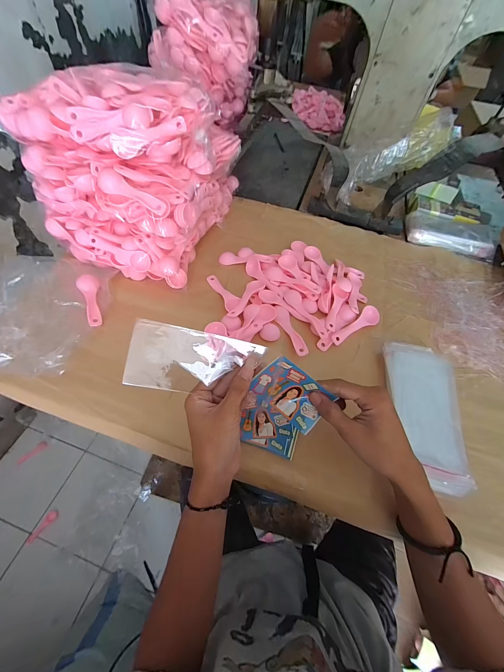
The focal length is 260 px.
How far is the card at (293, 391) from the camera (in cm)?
29.5
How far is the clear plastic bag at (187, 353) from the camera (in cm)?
28.8
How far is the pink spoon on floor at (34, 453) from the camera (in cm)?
106.0
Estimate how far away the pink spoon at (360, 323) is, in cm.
45.2
